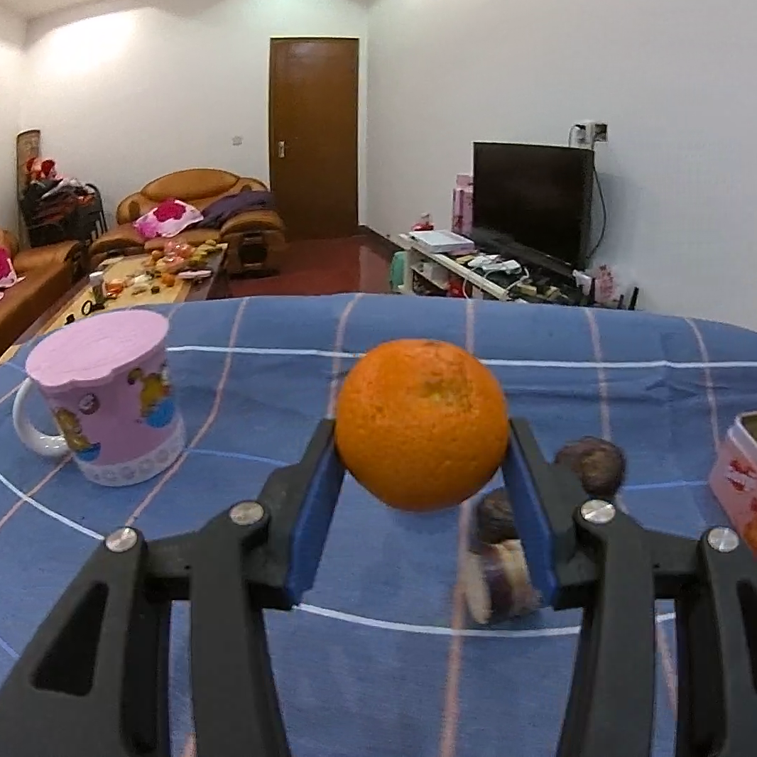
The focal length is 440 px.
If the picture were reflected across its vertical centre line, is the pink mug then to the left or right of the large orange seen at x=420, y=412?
right
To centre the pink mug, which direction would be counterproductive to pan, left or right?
right
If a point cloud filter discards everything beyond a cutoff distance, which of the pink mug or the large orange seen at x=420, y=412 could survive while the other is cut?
the large orange
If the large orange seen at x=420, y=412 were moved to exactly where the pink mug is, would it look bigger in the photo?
no
